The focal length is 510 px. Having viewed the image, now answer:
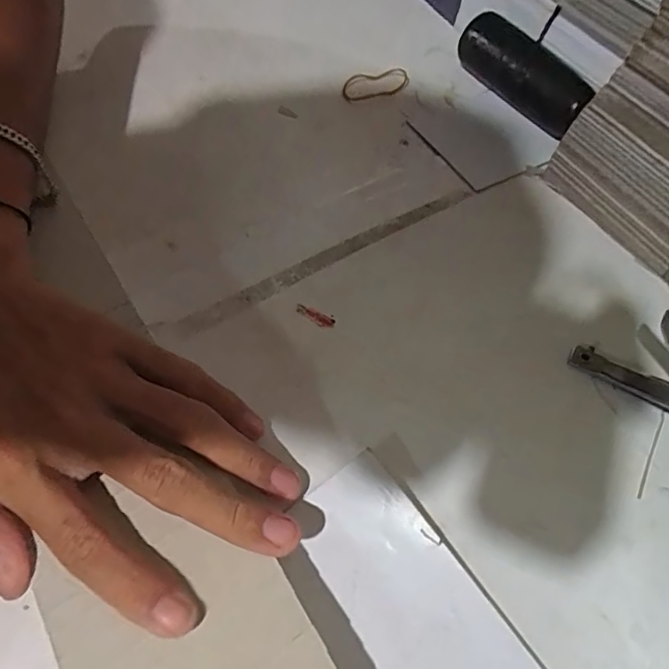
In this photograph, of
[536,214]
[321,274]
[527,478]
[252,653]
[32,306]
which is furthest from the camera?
[536,214]

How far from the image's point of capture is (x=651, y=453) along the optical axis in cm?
23.7

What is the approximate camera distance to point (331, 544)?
21.2 centimetres

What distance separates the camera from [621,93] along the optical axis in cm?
26.3

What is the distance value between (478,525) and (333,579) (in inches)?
2.59

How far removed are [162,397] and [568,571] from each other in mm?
181

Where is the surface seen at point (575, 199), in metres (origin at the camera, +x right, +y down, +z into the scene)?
(0.146, -0.081, 0.309)

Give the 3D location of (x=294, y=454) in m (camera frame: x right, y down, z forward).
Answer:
(-0.018, 0.054, 0.231)

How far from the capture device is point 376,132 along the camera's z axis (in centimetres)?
33.7

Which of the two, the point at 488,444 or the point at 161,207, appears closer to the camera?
the point at 488,444

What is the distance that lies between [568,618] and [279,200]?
253mm

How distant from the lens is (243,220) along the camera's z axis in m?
0.299

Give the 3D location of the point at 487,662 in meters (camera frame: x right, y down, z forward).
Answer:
(0.058, 0.123, 0.192)

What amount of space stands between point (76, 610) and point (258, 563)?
6.4cm

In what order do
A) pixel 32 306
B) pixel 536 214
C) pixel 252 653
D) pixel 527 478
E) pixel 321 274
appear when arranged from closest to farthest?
pixel 252 653, pixel 32 306, pixel 527 478, pixel 321 274, pixel 536 214

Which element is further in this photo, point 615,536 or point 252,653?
point 615,536

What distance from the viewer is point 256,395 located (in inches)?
9.57

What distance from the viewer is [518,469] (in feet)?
0.775

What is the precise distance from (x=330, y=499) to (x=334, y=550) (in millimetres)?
20

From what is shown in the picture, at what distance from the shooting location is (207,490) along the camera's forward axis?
0.185 metres

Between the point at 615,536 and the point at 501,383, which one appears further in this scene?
the point at 501,383

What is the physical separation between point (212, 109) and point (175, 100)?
0.087ft

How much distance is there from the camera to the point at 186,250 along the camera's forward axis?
0.943ft
